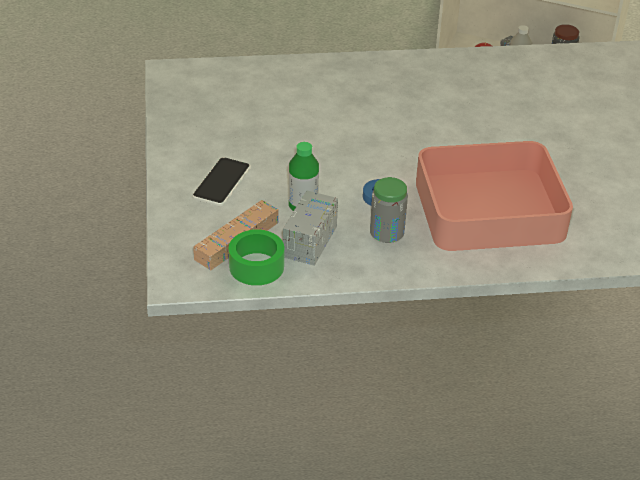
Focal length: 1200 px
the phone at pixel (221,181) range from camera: 241 centimeters
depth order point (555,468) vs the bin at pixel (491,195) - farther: point (555,468)
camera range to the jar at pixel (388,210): 223 centimeters
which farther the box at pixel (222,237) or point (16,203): point (16,203)
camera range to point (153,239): 228 centimeters
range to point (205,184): 240 centimeters
